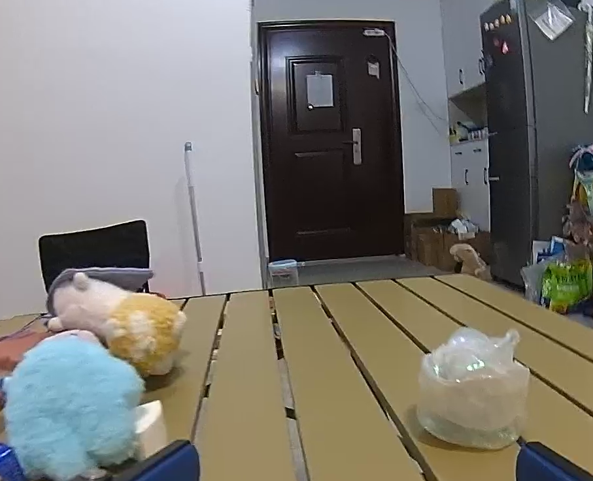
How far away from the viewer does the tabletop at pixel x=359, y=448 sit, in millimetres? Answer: 233
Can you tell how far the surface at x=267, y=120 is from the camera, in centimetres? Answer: 406.0
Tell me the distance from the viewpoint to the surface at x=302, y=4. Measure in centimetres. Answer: 401.3
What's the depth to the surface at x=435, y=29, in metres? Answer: 4.052
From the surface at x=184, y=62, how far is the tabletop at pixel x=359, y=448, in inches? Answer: 71.3
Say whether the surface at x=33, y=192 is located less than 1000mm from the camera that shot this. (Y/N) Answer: N.
